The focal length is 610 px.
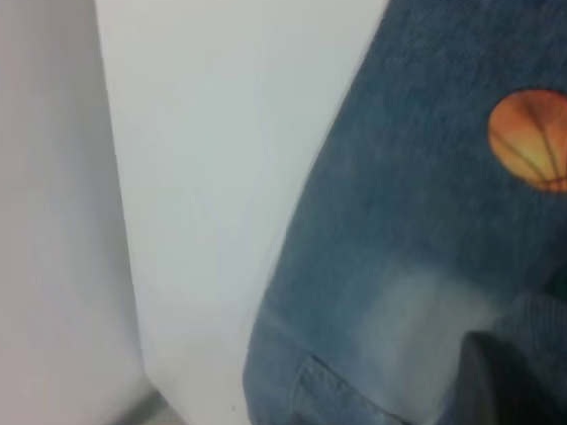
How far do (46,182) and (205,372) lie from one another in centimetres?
24.8

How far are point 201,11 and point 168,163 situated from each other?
0.130 meters

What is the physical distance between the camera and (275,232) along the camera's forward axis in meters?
0.284

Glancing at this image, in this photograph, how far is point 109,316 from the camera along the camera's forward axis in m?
0.686

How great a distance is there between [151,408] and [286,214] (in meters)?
0.795

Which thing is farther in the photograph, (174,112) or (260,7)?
(174,112)

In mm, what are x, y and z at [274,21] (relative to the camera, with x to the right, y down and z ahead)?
(-3, -61, 196)

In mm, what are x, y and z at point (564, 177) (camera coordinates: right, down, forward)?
(66, -8, 145)

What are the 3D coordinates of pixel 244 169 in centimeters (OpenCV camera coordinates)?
(-1.7, -1.9, 27.1)

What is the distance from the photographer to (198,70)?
9.91 inches

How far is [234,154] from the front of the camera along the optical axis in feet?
0.885

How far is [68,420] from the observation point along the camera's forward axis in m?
0.803

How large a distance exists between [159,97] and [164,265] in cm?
21.1

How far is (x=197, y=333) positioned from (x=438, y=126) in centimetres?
39.5

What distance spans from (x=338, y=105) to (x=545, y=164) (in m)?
0.069

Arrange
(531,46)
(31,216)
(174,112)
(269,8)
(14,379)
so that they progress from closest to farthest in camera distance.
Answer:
(531,46)
(269,8)
(174,112)
(31,216)
(14,379)

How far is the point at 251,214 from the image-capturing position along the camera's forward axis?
0.293 m

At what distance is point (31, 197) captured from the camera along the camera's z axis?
0.447m

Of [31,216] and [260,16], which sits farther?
[31,216]

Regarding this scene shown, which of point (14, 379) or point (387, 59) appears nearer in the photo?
point (387, 59)

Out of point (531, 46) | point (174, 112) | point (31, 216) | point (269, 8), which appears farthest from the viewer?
point (31, 216)

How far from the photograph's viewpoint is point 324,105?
0.200 m

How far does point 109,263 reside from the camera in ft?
1.969
